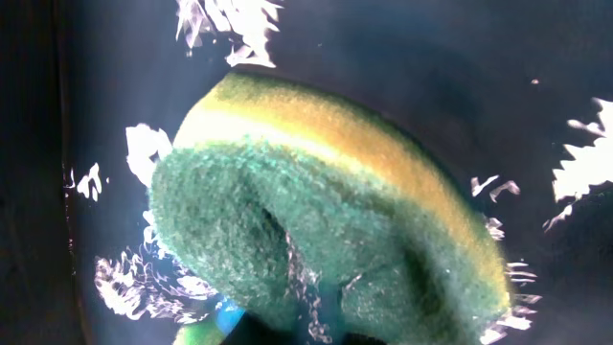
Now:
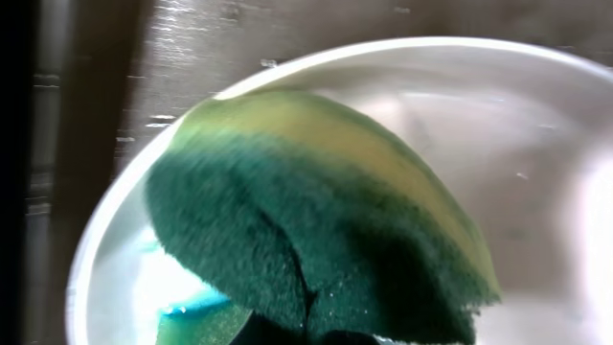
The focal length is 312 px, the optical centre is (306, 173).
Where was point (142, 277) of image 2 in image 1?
out of view
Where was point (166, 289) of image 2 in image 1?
out of view
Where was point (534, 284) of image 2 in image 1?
out of view
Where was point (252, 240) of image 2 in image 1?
moved
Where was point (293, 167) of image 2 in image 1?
moved
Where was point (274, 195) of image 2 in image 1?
moved
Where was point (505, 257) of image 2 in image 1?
out of view
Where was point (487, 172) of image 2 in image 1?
out of view
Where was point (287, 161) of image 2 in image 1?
moved
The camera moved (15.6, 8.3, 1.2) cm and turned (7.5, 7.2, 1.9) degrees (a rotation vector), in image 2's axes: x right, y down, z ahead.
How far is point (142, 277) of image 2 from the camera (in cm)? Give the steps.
In image 1: out of view, so can't triangulate
Estimated depth ≈ 10.0 cm
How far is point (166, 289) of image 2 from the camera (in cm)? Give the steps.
In image 1: out of view, so can't triangulate
Estimated depth ≈ 10.2 cm
